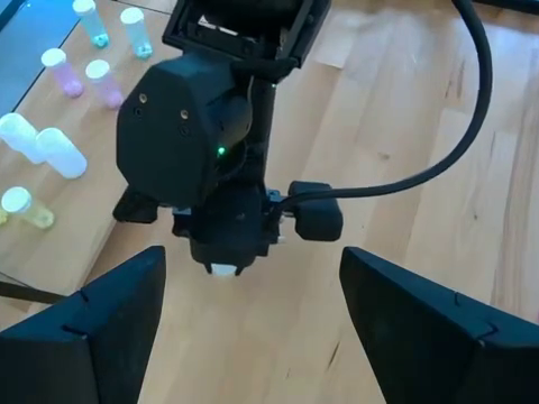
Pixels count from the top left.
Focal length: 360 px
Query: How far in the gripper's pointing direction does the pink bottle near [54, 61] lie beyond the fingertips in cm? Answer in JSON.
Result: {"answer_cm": 35.3}
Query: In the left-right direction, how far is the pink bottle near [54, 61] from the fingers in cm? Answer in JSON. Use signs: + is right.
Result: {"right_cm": -20.2}
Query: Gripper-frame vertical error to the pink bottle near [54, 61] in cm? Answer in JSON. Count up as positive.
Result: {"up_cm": 7.0}
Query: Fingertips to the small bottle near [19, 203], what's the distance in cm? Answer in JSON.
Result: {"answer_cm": 32.0}
